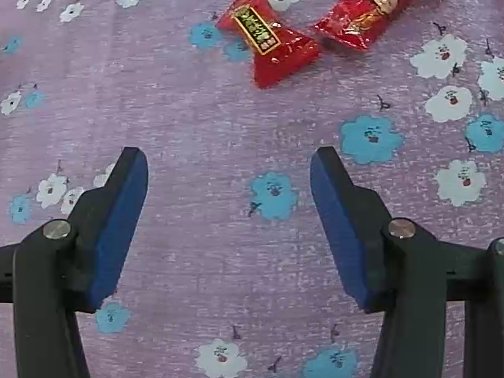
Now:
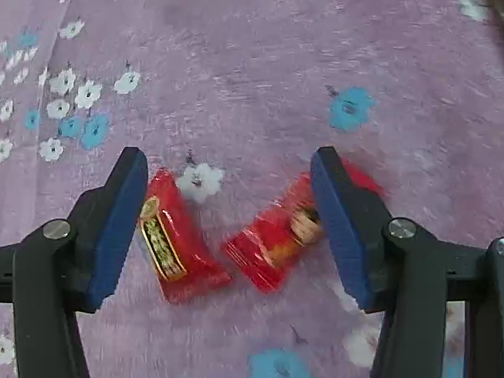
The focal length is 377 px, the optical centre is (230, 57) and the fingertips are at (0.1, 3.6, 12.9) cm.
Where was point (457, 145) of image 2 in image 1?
out of view
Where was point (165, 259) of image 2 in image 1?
[260, 34]
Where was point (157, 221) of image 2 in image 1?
[251, 12]
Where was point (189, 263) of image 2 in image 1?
[282, 35]
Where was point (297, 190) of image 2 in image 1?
out of view
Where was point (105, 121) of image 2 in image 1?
out of view
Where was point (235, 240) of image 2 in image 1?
[322, 20]
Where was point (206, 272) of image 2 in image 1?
[296, 45]
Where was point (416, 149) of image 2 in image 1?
out of view
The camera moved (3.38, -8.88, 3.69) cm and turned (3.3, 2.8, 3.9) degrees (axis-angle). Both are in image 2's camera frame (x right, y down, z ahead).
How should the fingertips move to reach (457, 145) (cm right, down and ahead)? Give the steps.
In image 1: out of view, so can't triangulate
Estimated depth ≈ 13.7 cm
Right of the camera ≈ 9.7 cm
Down from the camera ≈ 3.7 cm
From the fingertips = (right, down, depth) − fingertips = (9.7, 3.7, 13.7) − (0.1, 3.6, 12.9) = (9.6, 0.1, 0.8) cm
Between the fingers? no
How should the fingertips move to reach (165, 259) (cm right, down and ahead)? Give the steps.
In image 1: (260, 34)
Lens distortion: too large to triangulate
Estimated depth ≈ 14.6 cm
Right of the camera ≈ -2.8 cm
Down from the camera ≈ 8.8 cm
From the fingertips = (right, down, depth) − fingertips = (-2.8, 8.8, 14.6) − (0.1, 3.6, 12.9) = (-2.9, 5.2, 1.7) cm
Between the fingers? no
